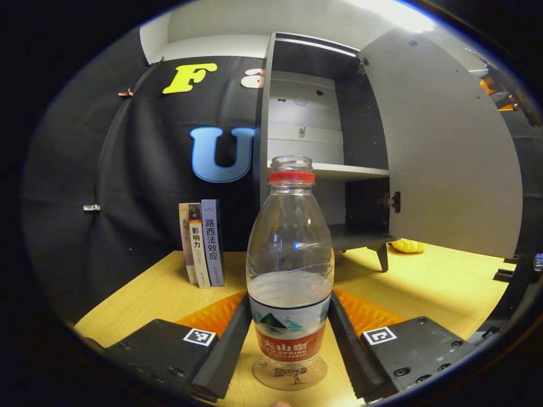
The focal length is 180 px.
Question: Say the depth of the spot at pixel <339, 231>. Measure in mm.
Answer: Depth: 527 mm.

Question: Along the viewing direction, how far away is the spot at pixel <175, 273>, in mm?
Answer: It's roughly 475 mm from the lens.

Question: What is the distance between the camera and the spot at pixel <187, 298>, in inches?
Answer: It's roughly 13.7 in from the lens.

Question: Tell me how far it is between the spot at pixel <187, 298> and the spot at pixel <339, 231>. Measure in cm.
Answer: Roughly 48.2 cm in a straight line.

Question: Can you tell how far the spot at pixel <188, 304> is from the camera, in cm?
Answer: The spot at pixel <188, 304> sits about 31.8 cm away.

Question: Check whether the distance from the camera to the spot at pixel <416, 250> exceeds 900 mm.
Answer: nope

